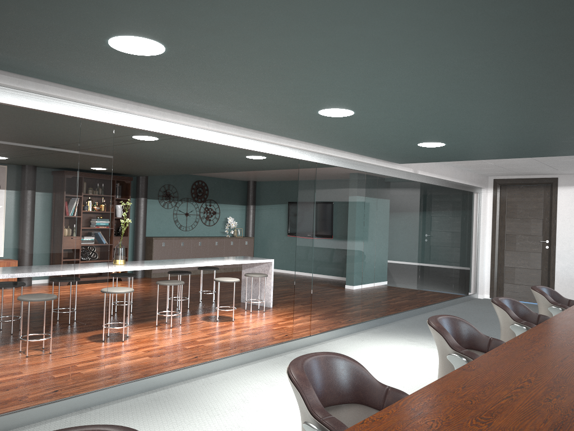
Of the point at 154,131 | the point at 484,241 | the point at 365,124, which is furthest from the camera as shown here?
the point at 484,241

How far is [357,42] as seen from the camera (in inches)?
82.6

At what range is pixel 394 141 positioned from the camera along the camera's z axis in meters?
4.56

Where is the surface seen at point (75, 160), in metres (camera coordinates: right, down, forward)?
(-1.35, -0.35, 3.16)

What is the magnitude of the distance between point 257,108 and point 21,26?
5.32 ft

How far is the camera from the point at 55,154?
3067 mm

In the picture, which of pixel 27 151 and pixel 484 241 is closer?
pixel 27 151

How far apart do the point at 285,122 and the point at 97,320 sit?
1976 millimetres

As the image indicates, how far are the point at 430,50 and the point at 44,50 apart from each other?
1.78 m

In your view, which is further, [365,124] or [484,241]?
[484,241]

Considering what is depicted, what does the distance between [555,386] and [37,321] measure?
276 centimetres

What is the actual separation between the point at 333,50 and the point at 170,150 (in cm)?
387

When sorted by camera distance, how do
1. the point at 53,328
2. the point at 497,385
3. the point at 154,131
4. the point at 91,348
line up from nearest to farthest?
the point at 497,385
the point at 53,328
the point at 91,348
the point at 154,131

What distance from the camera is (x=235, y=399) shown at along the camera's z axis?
3.50 metres

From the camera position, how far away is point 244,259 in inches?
274

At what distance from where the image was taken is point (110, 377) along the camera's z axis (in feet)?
12.7

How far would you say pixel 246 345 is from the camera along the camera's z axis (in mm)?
4983

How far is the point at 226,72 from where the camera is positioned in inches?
102

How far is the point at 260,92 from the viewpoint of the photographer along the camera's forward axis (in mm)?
2976

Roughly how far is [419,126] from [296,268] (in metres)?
1.88

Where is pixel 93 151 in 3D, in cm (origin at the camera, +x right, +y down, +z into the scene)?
(-127, -42, 327)

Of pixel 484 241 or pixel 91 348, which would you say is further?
pixel 484 241

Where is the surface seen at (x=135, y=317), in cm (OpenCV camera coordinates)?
(-187, 126, 614)
